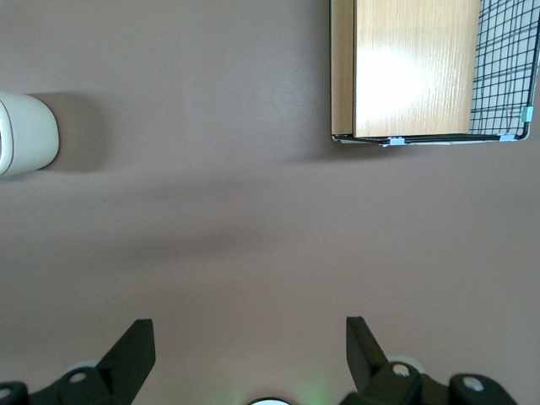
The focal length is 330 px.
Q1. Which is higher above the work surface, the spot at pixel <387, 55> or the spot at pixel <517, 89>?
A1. the spot at pixel <517, 89>

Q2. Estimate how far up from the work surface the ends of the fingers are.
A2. approximately 450 mm

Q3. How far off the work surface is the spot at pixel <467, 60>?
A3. approximately 149 mm

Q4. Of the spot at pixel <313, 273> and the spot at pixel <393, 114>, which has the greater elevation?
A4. the spot at pixel <393, 114>

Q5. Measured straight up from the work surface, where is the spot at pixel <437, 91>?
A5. approximately 150 mm

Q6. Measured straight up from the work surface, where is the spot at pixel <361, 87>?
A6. approximately 152 mm

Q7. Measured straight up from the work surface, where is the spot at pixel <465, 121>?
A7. approximately 150 mm

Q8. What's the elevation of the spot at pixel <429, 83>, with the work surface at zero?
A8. approximately 150 mm

